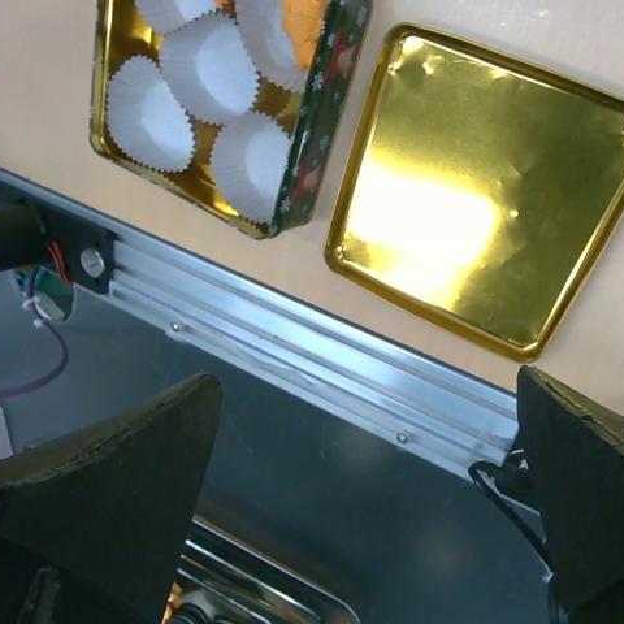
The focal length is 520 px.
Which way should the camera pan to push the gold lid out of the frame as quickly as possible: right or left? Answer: left
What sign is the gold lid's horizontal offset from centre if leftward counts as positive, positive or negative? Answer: negative
